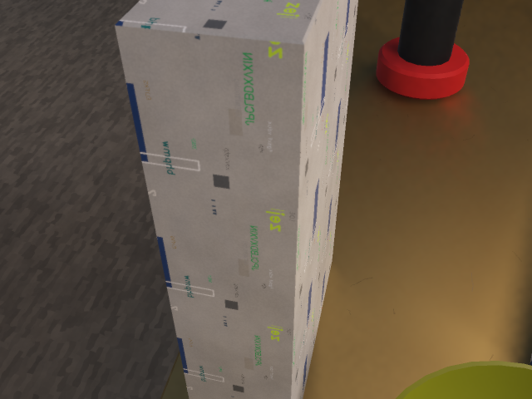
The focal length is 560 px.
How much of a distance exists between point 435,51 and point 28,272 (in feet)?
4.775

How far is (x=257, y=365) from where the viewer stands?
0.937ft

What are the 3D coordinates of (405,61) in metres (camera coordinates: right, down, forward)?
(0.169, -0.168, 0.682)

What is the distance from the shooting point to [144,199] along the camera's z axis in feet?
6.413

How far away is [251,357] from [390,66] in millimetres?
488

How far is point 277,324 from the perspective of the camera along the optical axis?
0.848ft

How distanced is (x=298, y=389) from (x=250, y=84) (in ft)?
0.741

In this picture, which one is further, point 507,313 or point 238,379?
point 507,313

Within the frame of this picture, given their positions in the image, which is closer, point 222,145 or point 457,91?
point 222,145

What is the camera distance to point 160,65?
181 millimetres

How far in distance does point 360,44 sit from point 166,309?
105.5 cm

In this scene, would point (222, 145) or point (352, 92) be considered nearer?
point (222, 145)

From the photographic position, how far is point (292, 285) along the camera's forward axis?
0.779 ft

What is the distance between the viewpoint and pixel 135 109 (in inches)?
7.69

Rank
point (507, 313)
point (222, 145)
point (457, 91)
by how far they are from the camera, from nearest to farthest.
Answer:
point (222, 145) < point (507, 313) < point (457, 91)

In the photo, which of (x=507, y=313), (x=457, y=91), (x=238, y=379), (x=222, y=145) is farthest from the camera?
(x=457, y=91)

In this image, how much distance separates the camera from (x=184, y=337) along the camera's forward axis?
285mm

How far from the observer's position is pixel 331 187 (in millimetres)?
349

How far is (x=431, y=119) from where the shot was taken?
0.649 meters

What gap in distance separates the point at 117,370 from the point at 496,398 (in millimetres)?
1271

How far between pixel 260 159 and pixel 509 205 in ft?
1.363

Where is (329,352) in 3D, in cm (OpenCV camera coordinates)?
(4.8, 11.4, 41.9)

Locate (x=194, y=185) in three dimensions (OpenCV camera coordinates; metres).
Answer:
(-0.027, -0.005, 0.213)
